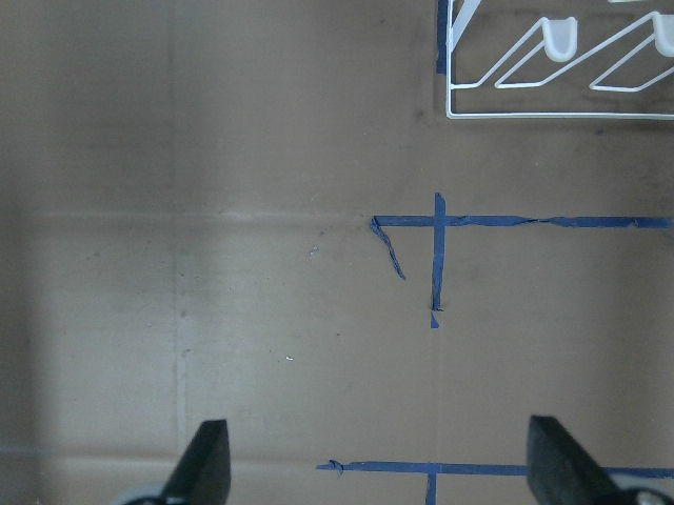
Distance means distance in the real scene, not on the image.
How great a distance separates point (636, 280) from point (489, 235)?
0.144m

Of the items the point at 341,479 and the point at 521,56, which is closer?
the point at 521,56

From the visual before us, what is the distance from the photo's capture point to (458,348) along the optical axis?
46.6 cm

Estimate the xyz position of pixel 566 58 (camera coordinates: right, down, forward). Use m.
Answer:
(0.133, -0.114, 0.289)

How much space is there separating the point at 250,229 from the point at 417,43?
0.233m

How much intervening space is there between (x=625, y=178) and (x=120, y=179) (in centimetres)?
47.3

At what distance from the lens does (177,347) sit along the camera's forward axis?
47.6 centimetres

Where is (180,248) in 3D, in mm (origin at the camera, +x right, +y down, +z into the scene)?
(-156, -1, 469)

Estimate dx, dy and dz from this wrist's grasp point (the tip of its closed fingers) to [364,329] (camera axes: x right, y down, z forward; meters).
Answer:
(0.011, 0.017, 0.309)

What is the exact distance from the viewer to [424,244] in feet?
1.510

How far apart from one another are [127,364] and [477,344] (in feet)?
1.120

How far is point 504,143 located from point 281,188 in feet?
0.695

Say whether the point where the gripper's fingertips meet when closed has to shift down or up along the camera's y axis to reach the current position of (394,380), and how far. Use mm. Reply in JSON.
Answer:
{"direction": "down", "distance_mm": 66}

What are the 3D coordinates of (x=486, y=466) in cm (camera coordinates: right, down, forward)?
(13.9, 21.1, 47.3)

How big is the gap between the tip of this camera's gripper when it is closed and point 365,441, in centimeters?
34.2

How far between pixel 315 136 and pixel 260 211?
3.47 inches

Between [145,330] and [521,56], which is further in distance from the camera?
[145,330]

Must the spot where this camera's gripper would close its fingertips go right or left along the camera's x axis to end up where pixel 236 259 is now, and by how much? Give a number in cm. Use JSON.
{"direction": "left", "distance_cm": 11.3}

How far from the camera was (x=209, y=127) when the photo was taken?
460 mm

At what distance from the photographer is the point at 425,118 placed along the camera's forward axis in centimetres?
45.2

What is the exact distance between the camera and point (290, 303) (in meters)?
0.469

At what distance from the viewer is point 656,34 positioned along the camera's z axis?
0.287 meters

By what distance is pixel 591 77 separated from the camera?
0.442 meters

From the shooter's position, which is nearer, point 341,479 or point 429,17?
point 429,17

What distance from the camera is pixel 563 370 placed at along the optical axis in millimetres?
463
